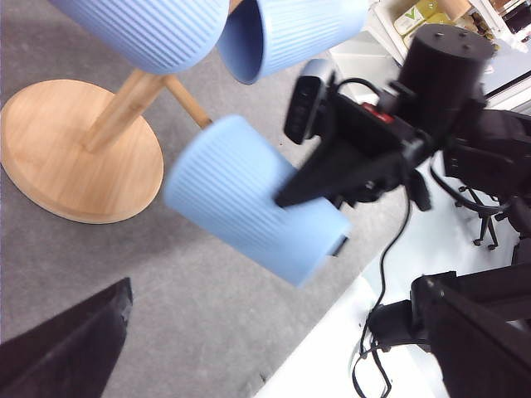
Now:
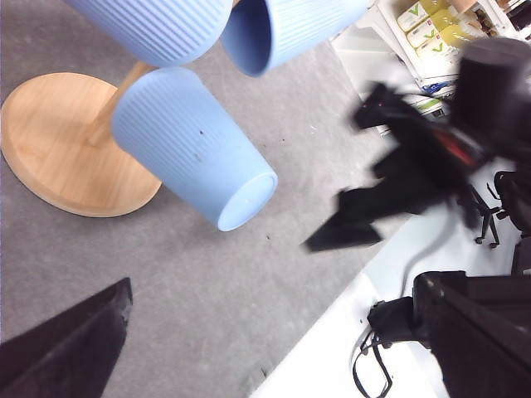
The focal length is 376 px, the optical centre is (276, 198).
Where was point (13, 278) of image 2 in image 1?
[11, 285]
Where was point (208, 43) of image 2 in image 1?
[205, 50]
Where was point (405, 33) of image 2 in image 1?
[401, 37]
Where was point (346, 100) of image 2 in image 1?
hidden
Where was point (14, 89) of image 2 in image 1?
[11, 97]
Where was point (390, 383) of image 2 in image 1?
[389, 387]
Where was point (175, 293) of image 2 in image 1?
[173, 299]
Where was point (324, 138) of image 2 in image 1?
hidden
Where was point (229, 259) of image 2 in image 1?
[227, 265]
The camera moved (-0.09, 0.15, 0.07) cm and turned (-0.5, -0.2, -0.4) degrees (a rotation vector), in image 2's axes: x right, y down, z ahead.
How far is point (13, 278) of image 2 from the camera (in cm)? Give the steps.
Match in image 1: (11, 285)
Lens distortion: small
Without the rotation = (11, 285) rotated by (0.5, 0.2, 0.4) degrees = (13, 280)
Parallax in y = 280 - 278 = 2 px, too small to triangulate
Estimated depth: about 28.7 cm
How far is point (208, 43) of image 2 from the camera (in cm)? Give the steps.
Match in image 1: (205, 50)
Lens distortion: small
Without the rotation = (205, 50) rotated by (0.5, 0.2, 0.4) degrees = (207, 46)
Parallax in y = 46 - 43 = 3 px, too small to triangulate
Estimated depth: about 21.9 cm
